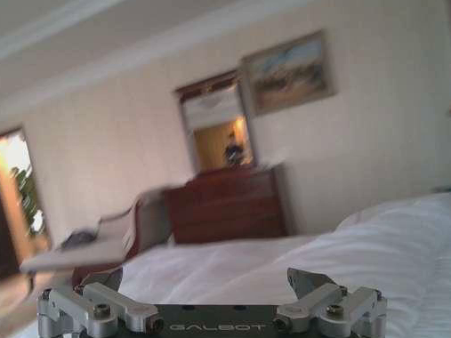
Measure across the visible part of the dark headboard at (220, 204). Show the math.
Real span ≈ 108.5 cm
Edges: (168, 209), (280, 200)
Apparent span = sqrt((280 - 168)^2 + (209 - 200)^2) = 112 px
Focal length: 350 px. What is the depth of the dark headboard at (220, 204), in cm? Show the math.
Distance = focal length * real span / apparent span = 350 * 108.5 / 112 = 339.1 cm
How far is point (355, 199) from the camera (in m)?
3.19
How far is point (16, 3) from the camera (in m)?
2.69
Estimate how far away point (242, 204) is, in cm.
316.6
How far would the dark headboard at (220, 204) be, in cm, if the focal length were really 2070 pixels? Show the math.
Distance = focal length * real span / apparent span = 2070 * 108.5 / 112 = 2005.3 cm
